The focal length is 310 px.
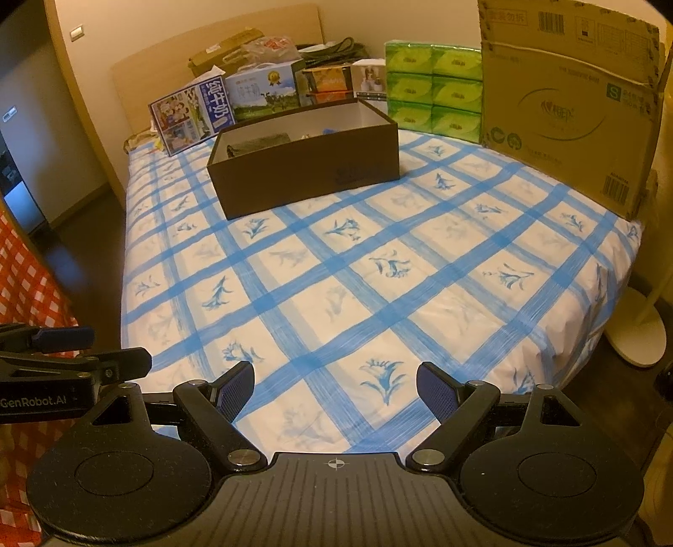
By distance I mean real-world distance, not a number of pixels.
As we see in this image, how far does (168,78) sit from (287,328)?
1759 mm

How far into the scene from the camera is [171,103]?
83.2 cm

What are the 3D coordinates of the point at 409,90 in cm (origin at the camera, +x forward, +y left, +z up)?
(68.0, -19.0, 51.9)

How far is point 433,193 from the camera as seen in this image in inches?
20.67

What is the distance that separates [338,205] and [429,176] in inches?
7.71

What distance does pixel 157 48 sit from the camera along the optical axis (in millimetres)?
1132

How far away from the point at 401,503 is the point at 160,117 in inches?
46.62

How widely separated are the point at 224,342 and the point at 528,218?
1.648 feet

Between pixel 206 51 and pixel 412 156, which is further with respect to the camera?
pixel 206 51

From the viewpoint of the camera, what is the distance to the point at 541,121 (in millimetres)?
472

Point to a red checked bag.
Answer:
[25,286]

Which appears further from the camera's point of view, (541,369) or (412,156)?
(412,156)

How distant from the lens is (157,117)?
2.717 ft

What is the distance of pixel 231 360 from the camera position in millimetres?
349

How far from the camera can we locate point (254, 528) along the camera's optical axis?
0.038 metres

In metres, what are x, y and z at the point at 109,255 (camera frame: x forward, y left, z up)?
(1.641, 1.469, 0.225)

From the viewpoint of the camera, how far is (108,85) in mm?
1124

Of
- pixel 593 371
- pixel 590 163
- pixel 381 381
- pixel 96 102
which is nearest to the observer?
pixel 381 381
